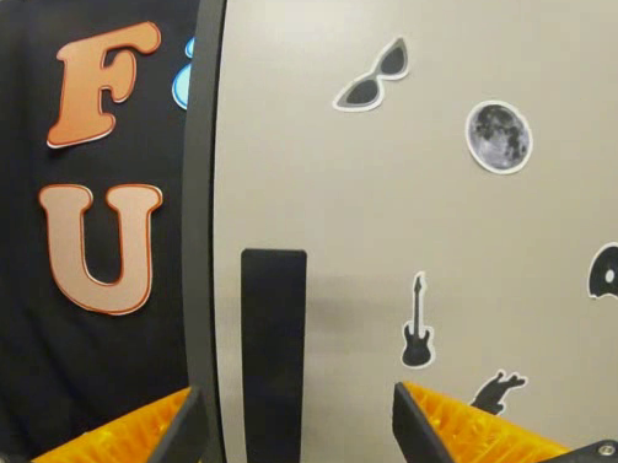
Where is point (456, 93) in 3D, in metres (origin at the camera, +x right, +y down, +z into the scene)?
(0.084, -0.089, 0.205)

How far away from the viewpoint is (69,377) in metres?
0.76

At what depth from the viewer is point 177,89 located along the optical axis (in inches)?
28.30

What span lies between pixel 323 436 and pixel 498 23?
31.5 cm

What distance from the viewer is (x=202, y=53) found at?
0.673 ft

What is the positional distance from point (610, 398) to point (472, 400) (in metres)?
0.13

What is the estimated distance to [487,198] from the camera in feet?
0.69

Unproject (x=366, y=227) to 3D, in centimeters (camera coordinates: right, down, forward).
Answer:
(3.0, -0.2, 21.0)

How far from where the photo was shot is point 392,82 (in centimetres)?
20.5

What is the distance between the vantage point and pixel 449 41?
203mm

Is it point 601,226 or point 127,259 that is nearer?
point 601,226

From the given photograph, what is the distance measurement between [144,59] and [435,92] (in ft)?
2.42

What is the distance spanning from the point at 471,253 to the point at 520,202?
0.151ft

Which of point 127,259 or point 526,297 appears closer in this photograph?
point 526,297

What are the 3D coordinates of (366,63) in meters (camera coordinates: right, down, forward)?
(0.033, -0.107, 0.204)

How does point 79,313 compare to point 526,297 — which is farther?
point 79,313

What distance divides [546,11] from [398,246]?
21.6cm

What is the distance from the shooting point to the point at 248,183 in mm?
209

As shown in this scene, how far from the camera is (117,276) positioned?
0.74m

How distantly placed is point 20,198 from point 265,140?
826mm

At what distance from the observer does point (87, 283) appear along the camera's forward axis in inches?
29.48
